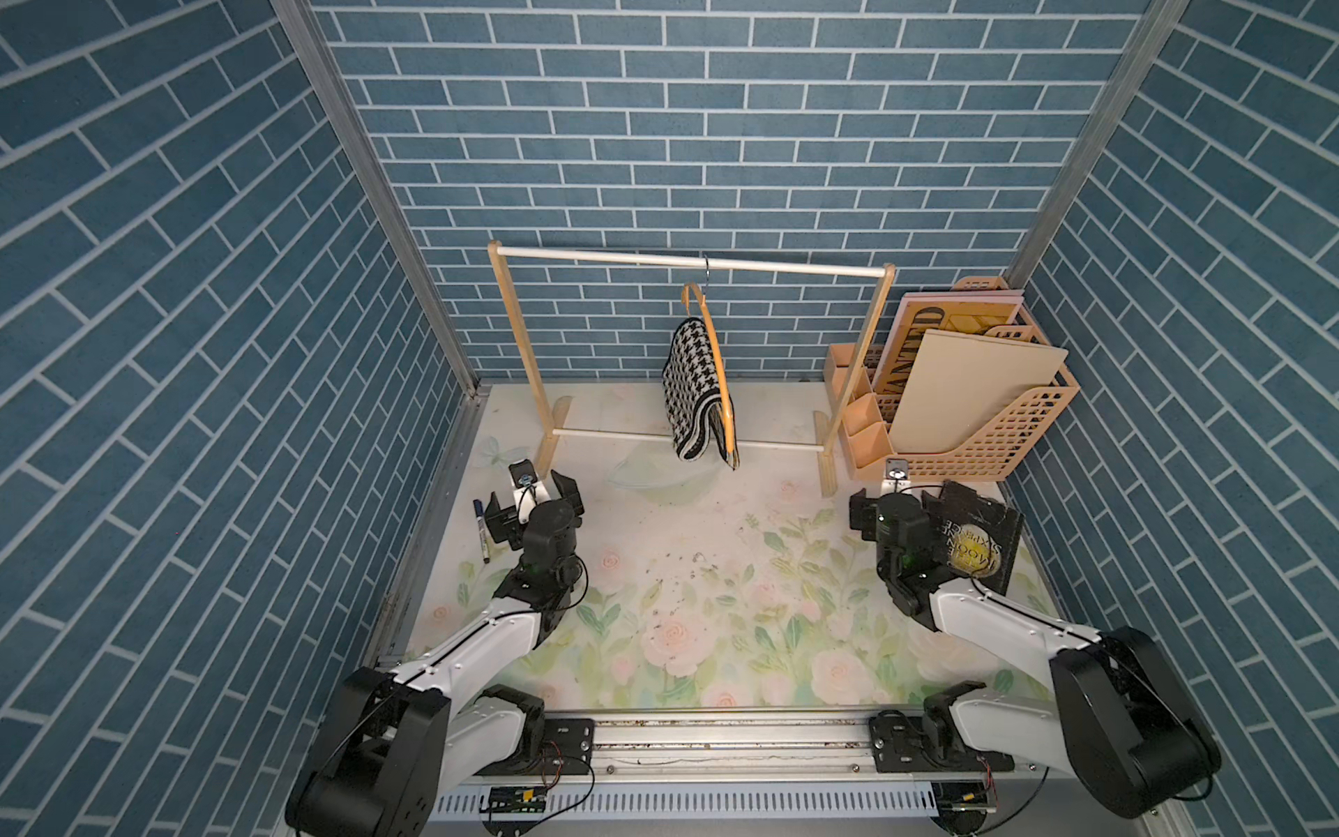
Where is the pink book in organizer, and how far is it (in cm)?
(918, 313), 97.3 cm
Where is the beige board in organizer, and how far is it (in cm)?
(962, 376), 92.8 cm
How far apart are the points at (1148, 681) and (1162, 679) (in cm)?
1.5
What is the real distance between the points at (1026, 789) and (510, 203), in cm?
122.4
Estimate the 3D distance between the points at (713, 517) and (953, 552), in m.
0.446
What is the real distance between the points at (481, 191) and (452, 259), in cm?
16.3
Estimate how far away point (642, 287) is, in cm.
107.5
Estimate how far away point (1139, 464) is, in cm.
76.9
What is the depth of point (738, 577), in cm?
92.4
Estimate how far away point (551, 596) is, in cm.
65.2
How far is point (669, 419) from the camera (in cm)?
98.6
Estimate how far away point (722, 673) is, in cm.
82.3
